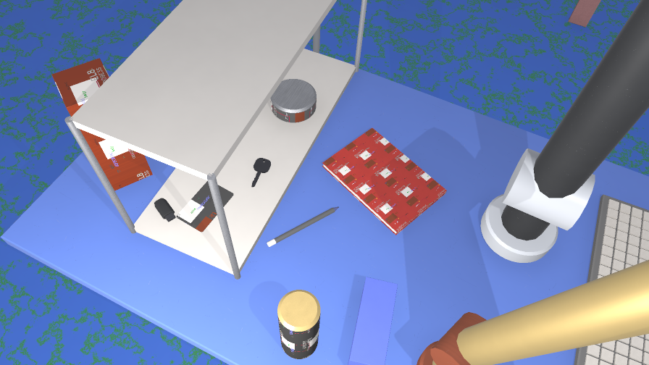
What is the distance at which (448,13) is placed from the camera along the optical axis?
251.2 cm

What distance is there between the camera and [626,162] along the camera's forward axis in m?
2.039

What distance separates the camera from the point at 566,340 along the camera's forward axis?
1.356 feet

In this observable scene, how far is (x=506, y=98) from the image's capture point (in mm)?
2208

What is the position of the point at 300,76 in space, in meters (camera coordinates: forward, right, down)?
(1.012, -0.047, -0.210)

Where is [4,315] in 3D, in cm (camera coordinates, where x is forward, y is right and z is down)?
(161.4, -100.9, 41.9)

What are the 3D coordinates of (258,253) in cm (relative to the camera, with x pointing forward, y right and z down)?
(81.1, -10.4, 11.2)

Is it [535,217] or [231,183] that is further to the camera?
[231,183]

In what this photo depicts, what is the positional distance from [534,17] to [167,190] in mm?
2265

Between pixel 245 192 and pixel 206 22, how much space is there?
0.938ft

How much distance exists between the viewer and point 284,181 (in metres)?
0.873

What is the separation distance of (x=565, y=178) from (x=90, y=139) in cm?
66.3

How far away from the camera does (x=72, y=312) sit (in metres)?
1.627

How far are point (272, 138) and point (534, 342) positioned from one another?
0.591 meters

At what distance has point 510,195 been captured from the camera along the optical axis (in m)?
0.721

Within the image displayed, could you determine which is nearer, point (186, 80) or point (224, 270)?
point (186, 80)

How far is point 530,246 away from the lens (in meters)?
0.795

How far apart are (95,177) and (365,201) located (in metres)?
0.463

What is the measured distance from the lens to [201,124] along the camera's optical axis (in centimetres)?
59.9

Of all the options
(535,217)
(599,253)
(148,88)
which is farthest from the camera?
(599,253)

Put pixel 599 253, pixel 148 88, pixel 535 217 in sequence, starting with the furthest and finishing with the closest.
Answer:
pixel 599 253 → pixel 535 217 → pixel 148 88

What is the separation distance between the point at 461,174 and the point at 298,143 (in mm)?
296
